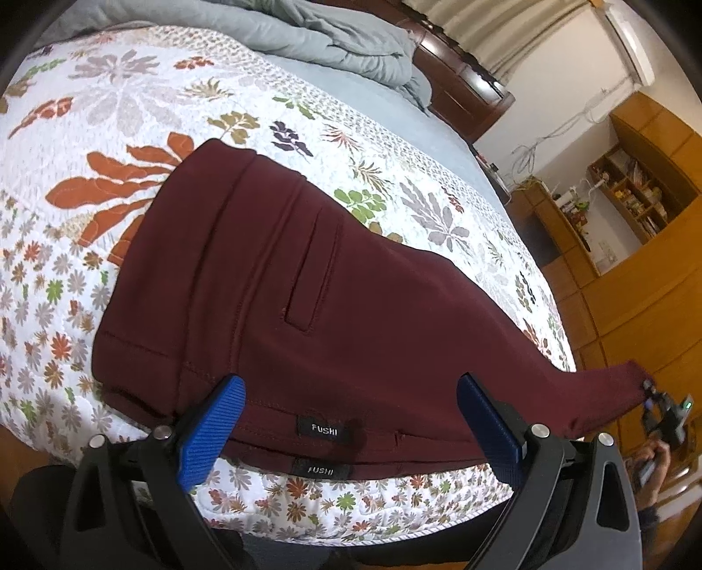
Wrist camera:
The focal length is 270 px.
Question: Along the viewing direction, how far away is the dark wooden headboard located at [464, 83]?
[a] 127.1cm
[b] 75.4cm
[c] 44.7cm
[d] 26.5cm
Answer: [a] 127.1cm

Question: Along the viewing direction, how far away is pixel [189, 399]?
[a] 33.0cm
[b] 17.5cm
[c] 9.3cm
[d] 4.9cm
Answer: [c] 9.3cm

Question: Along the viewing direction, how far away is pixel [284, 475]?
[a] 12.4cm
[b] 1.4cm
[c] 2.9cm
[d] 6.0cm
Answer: [a] 12.4cm

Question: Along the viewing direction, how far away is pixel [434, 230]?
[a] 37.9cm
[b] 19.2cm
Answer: [a] 37.9cm

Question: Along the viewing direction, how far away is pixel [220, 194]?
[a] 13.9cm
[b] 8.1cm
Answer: [a] 13.9cm

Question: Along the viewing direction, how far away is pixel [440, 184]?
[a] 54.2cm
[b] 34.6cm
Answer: [a] 54.2cm

